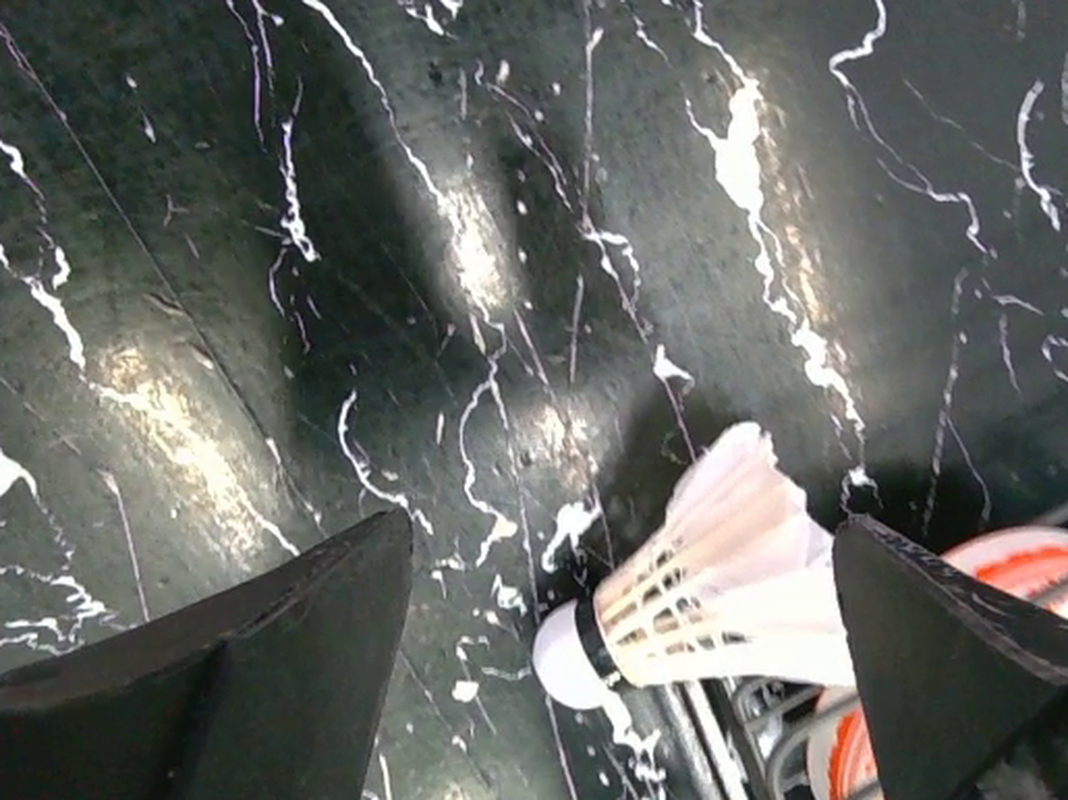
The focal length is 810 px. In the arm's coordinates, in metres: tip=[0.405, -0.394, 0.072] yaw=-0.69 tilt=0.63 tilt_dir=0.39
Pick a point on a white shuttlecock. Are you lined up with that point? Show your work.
White shuttlecock: pixel (726, 595)
Going straight down, the gripper lands at: (549, 435)
Gap right in the picture ≈ 0.028 m
Gap up in the picture ≈ -0.024 m
Picture right, in the arm's axes = (cos(yaw), sin(yaw)) = (cos(-0.69), sin(-0.69)) = (0.771, -0.637)
Picture up, in the arm's axes = (-sin(yaw), cos(yaw)) = (0.637, 0.771)
Move = gap right · picture right + gap up · picture up = 0.028 · (0.771, -0.637) + (-0.024) · (0.637, 0.771) = (0.006, -0.036) m
Goal = tip + move = (0.405, -0.394) + (0.006, -0.036) = (0.411, -0.430) m
Length of the move = √(0.006² + (-0.036)²) = 0.036 m
Lined up (within 0.02 m)? 0.036 ≥ 0.02, so no
